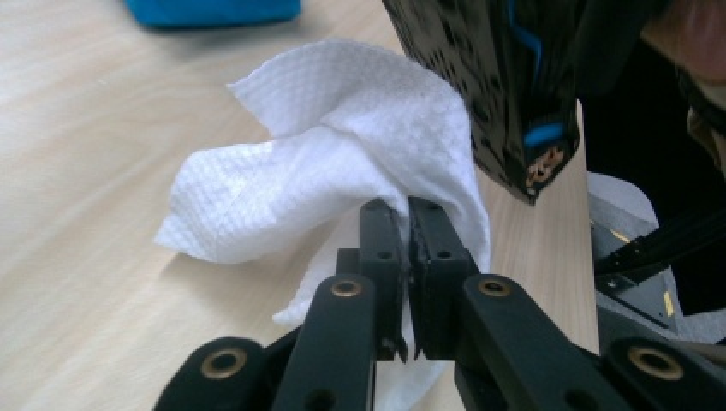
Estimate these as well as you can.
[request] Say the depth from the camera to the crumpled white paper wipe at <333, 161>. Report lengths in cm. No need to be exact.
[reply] 10 centimetres
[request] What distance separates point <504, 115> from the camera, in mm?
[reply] 111 millimetres
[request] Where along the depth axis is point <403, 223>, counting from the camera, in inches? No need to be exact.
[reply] 4 inches
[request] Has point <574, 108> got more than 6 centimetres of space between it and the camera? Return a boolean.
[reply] true
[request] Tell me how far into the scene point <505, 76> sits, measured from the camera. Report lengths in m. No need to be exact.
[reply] 0.10 metres
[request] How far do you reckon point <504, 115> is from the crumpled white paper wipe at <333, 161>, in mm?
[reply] 53 millimetres
